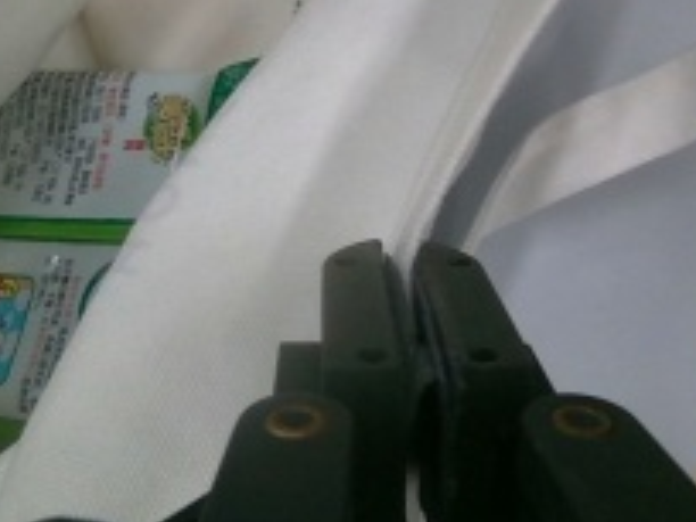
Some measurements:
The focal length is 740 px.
Between the surface at column 288, row 216 and the surface at column 203, row 97, the distance is 3 in.
Between the surface at column 18, row 377 and the surface at column 209, row 1, the one lying at greater depth is the surface at column 209, row 1.
The surface at column 397, row 264 lies at a distance from the surface at column 209, row 1 of about 6 in.
